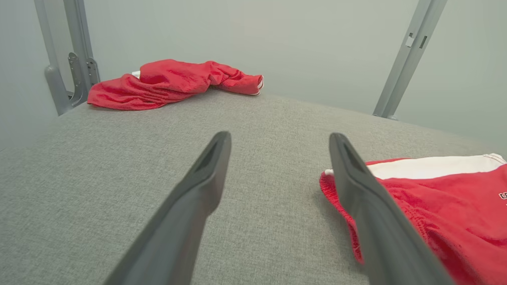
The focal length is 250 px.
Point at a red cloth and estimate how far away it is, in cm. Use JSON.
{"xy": [173, 80], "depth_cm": 37.5}
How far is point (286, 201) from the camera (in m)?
0.254
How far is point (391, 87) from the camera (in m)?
0.754
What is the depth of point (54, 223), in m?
0.202
